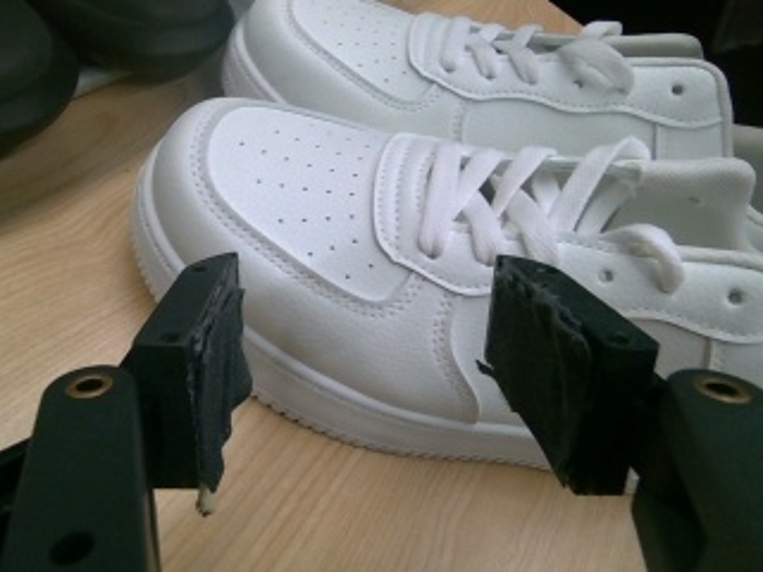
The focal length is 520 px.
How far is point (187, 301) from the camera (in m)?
0.086
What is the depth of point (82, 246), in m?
0.189
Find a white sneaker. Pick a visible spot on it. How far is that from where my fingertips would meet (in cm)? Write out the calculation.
Where the fingertips would meet: at (361, 295), depth ≈ 11.2 cm
White sneaker: at (361, 227), depth ≈ 15.3 cm
Ahead = object depth - fingertip depth = 15.3 - 11.2 = 4.1 cm
Right of the fingertips ≈ 0.4 cm
Down from the fingertips ≈ -1.9 cm
Distance = sqrt(ahead^2 + right^2 + down^2) = sqrt(4.1^2 + 0.4^2 + (-1.9)^2) = 4.5 cm
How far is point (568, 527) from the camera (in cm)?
19.4
